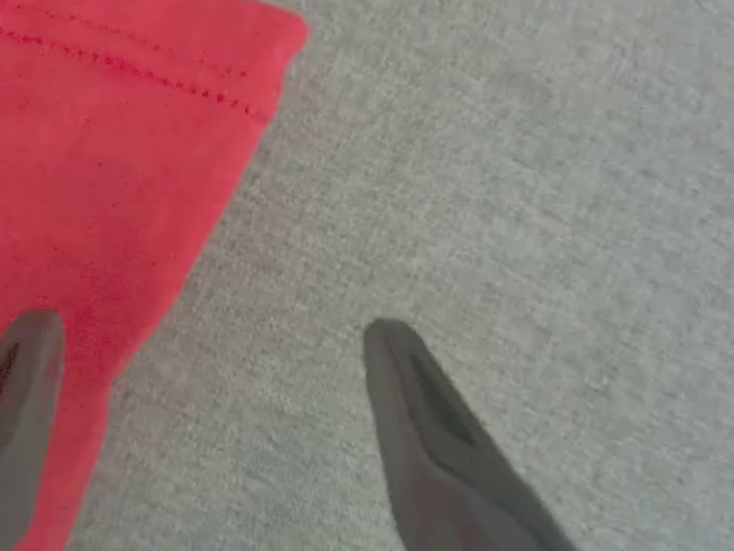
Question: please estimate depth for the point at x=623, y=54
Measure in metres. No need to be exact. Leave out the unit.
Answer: 0.17

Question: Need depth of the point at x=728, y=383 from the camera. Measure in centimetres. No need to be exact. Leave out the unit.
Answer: 17

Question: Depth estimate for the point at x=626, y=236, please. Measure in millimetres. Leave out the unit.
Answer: 166

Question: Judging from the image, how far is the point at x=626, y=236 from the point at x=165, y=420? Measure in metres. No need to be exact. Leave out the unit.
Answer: 0.10

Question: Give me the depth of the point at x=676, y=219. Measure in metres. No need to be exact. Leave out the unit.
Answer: 0.17

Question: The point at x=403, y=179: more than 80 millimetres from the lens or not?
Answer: Yes.

